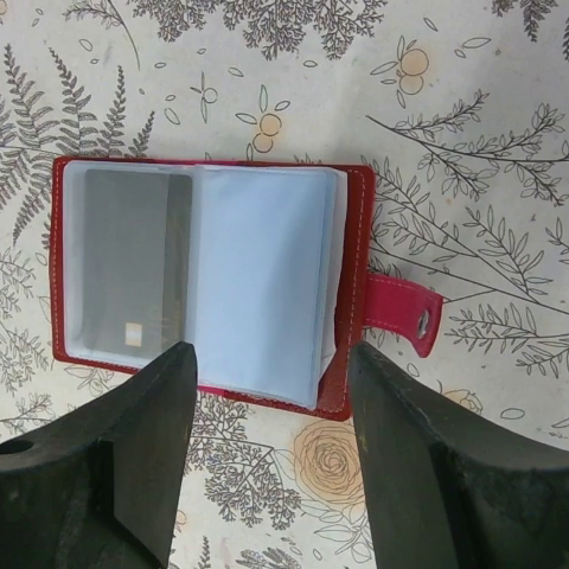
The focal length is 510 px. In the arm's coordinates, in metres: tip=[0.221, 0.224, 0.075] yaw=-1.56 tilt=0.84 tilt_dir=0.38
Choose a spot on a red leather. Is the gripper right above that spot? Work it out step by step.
Red leather: pixel (400, 301)
Going straight down, the gripper lands at: (328, 322)
Error right in the image ≈ 0.028 m
Error up in the image ≈ 0.009 m
Image right, in the arm's axes = (cos(yaw), sin(yaw)) = (cos(-1.56), sin(-1.56)) = (0.011, -1.000)
Image up, in the arm's axes = (-sin(yaw), cos(yaw)) = (1.000, 0.011)
Move = error right × image right + error up × image up = 0.028 × (0.011, -1.000) + 0.009 × (1.000, 0.011) = (0.009, -0.028) m
Target = tip + move = (0.221, 0.224) + (0.009, -0.028) = (0.230, 0.196) m
Length of the move = √(0.009² + (-0.028)²) = 0.029 m
Lined up (within 0.02 m)? 0.029 ≥ 0.02, so no
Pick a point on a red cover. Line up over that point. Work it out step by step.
Red cover: pixel (333, 409)
Going straight down, the gripper lands at: (328, 322)
Error right in the image ≈ 0.000 m
Error up in the image ≈ -0.039 m
Image right, in the arm's axes = (cos(yaw), sin(yaw)) = (cos(-1.56), sin(-1.56)) = (0.011, -1.000)
Image up, in the arm's axes = (-sin(yaw), cos(yaw)) = (1.000, 0.011)
Move = error right × image right + error up × image up = 0.000 × (0.011, -1.000) + (-0.039) × (1.000, 0.011) = (-0.039, 0.000) m
Target = tip + move = (0.221, 0.224) + (-0.039, 0.000) = (0.182, 0.224) m
Length of the move = √((-0.039)² + 0.000²) = 0.039 m
Lined up already (within 0.02 m)? 0.039 ≥ 0.02, so no
